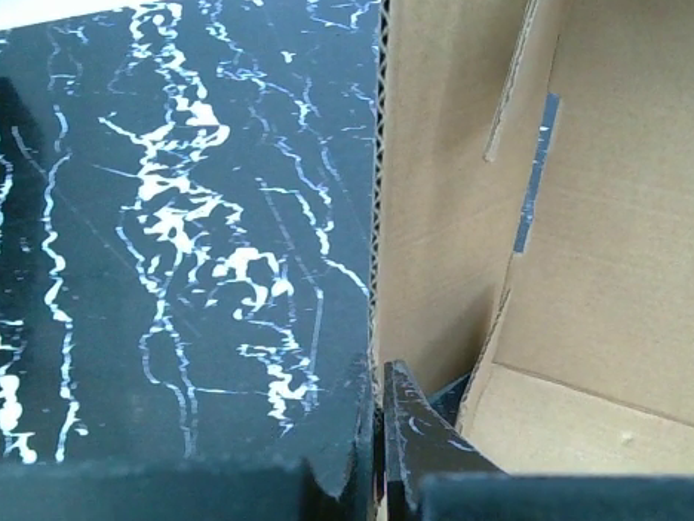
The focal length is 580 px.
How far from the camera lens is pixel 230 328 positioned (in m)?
0.27

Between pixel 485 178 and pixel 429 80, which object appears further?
pixel 485 178

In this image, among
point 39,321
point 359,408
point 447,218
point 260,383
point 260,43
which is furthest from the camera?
point 260,43

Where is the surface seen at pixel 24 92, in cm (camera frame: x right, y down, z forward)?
(-22.3, -11.5, 42.5)

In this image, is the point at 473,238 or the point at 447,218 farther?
the point at 473,238

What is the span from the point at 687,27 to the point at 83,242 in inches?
11.42

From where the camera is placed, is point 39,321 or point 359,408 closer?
point 359,408

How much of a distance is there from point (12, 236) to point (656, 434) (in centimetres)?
33.0

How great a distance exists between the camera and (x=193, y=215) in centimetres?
32.5

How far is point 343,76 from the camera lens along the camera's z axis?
1.333 feet

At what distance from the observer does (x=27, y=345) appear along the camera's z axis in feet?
0.91

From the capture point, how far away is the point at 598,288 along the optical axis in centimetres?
19.2

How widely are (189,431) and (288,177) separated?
15.8 cm

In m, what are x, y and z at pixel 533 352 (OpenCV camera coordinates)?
(0.072, 0.036, 0.217)

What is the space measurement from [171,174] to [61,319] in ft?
0.35

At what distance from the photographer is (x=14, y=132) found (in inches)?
15.45

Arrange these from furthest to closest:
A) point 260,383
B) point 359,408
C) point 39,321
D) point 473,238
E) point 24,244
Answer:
point 24,244, point 39,321, point 260,383, point 473,238, point 359,408

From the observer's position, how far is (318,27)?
455 mm

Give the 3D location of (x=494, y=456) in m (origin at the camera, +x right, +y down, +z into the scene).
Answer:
(0.022, 0.029, 0.082)

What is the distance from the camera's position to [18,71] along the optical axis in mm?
444

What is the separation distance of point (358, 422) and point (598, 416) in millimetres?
150

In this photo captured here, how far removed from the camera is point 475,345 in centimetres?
21.6

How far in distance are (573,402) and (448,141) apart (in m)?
0.14
